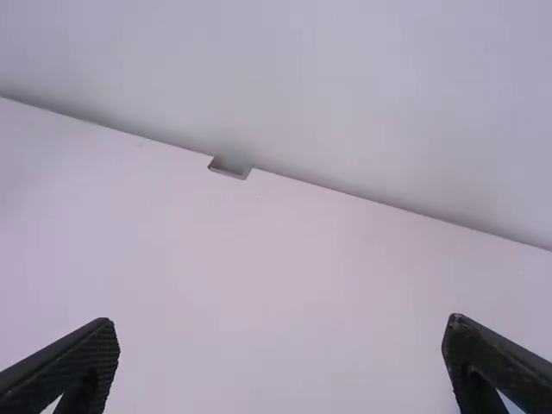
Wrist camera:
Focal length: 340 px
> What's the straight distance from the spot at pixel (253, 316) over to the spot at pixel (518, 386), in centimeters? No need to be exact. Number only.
34
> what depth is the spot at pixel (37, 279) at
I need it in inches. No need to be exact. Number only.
15
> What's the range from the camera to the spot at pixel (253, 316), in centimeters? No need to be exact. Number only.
38
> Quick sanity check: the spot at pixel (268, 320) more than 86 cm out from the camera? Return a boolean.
False
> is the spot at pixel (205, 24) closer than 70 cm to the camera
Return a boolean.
True
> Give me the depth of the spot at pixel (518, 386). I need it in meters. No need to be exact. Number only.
0.07
